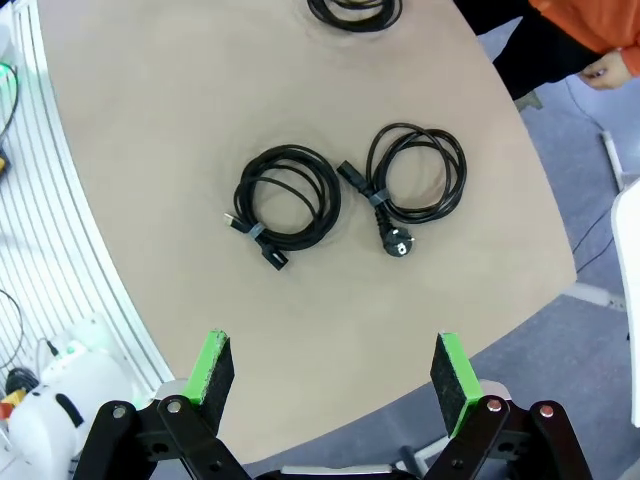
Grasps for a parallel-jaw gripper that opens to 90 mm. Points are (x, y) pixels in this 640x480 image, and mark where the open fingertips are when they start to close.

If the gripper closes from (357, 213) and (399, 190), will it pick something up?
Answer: Yes

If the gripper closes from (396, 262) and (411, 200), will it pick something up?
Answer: Yes

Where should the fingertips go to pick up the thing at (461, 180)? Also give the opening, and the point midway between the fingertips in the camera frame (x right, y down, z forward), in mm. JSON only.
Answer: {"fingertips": [[382, 140], [399, 163]], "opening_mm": 36, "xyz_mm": [87, -120, 444]}

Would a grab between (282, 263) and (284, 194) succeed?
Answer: No

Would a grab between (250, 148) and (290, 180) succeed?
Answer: No

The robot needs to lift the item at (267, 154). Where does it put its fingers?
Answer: [[289, 174], [292, 208]]

